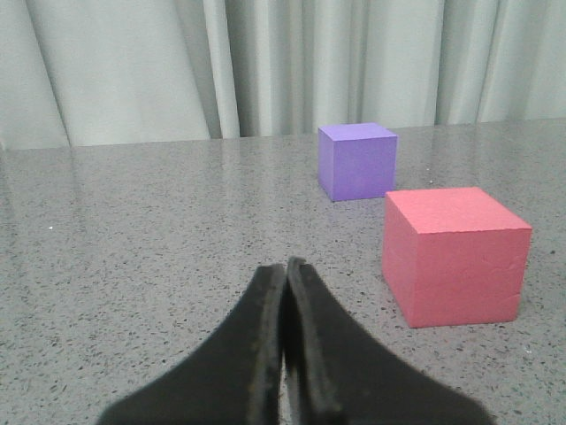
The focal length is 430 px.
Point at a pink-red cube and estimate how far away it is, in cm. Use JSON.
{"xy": [453, 255], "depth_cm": 22.6}
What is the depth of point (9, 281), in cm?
29.9
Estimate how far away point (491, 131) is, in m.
0.631
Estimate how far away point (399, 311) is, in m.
0.255
